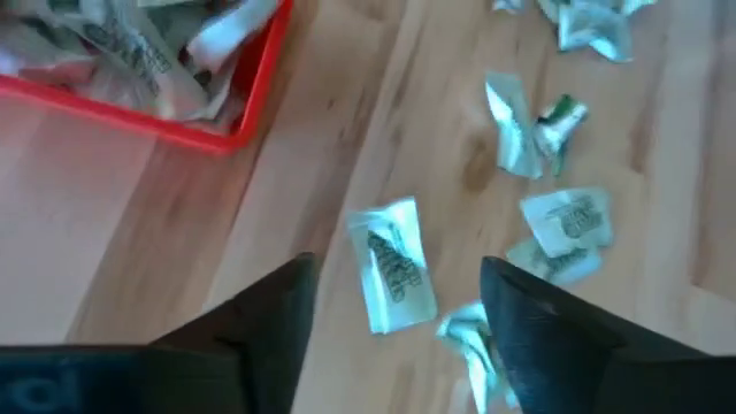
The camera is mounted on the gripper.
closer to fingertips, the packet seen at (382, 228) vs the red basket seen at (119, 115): The packet.
